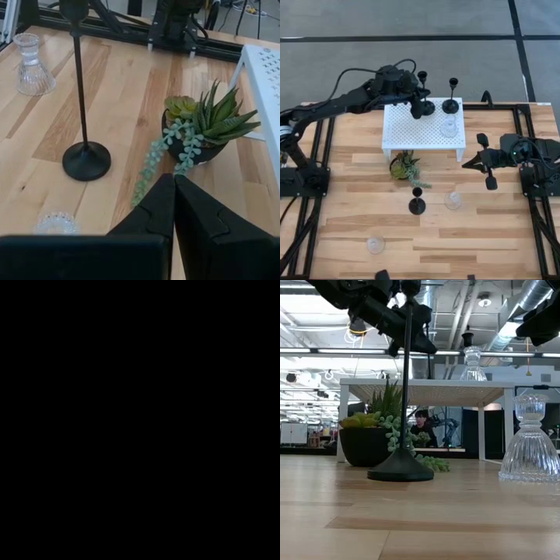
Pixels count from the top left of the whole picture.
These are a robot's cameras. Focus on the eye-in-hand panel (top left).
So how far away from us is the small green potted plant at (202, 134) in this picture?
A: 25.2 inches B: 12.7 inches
B
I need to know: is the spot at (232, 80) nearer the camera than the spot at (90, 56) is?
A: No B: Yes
B
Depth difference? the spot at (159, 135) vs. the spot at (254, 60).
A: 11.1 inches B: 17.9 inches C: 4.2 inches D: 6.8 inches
C
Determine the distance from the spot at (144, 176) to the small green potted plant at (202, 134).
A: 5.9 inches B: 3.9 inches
B
